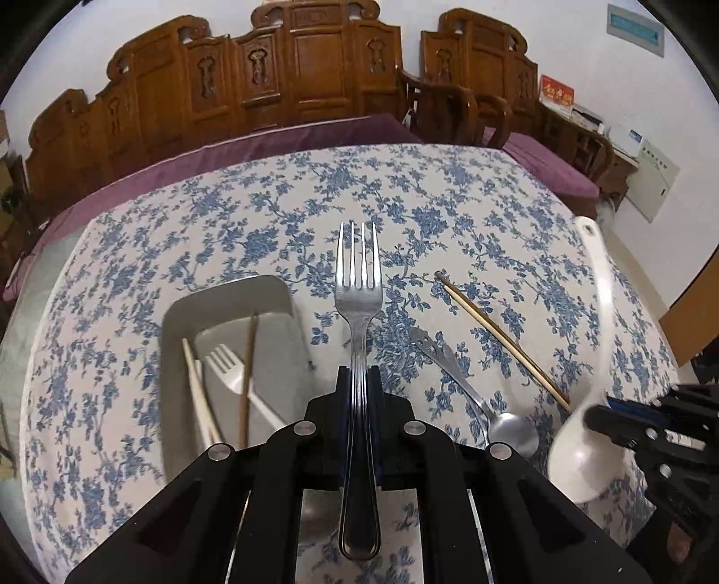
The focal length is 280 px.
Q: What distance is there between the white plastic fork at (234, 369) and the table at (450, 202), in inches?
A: My estimate is 14.8 in.
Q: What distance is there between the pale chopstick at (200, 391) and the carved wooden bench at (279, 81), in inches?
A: My estimate is 45.5 in.
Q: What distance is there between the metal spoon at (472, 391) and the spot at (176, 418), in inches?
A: My estimate is 10.0 in.
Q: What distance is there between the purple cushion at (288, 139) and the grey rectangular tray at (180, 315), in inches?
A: My estimate is 33.3 in.
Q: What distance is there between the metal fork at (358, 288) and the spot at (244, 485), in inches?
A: My estimate is 4.5 in.
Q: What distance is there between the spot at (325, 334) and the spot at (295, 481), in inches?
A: My estimate is 7.9 in.
